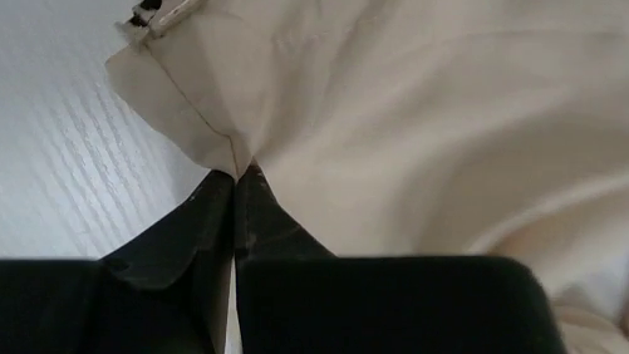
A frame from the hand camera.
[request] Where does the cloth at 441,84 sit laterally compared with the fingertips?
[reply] Should be 7.4 centimeters right.
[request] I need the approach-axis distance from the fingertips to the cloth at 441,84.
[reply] 4.8 centimeters along the approach axis.
